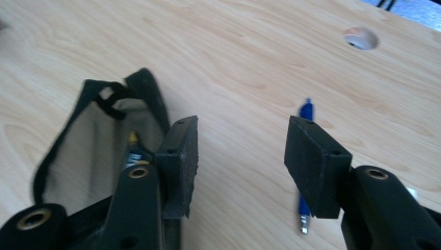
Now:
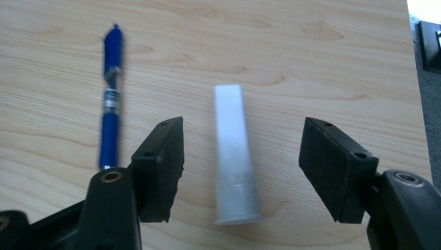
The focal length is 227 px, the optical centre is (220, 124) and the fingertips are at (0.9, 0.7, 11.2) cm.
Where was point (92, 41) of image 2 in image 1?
[286, 104]
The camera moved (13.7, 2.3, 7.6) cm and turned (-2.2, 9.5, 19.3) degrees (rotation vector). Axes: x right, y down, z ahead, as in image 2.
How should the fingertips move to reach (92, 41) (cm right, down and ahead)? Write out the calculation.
In image 1: (286, 104)
Lens distortion: small
Corrected for the turn = (286, 104) rotated by (2.2, -9.5, -19.3) degrees = (236, 82)
Shift in x = 236 - 92 = 144 px
Pixels from centre = 236 - 220 = 16 px
Depth = (focal length * move right - pixels from centre * move ahead) / shift = (227 * 13.7 - 16 * 7.6) / 144 = (3109.9 - 121.6) / 144 = 2988.3 / 144 = 20.8 cm
Right of the camera ≈ -11.9 cm
Down from the camera ≈ -7.7 cm
From the fingertips = (right, down, depth) - fingertips = (-11.9, -7.7, 20.8) - (0.9, 0.7, 11.2) = (-12.8, -8.4, 9.6) cm
Between the fingers? no
